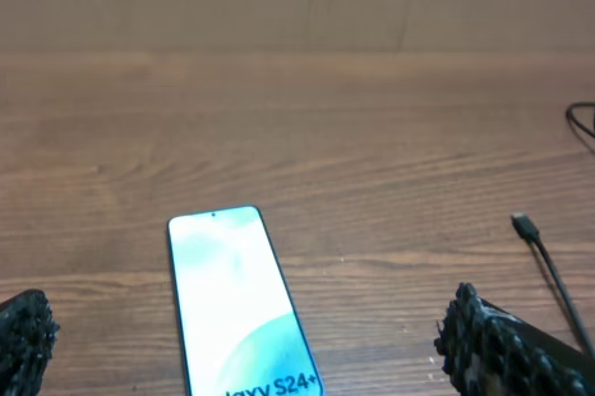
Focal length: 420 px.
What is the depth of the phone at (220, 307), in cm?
27.6
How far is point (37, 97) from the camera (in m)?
0.483
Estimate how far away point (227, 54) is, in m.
0.595
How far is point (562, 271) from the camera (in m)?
0.321
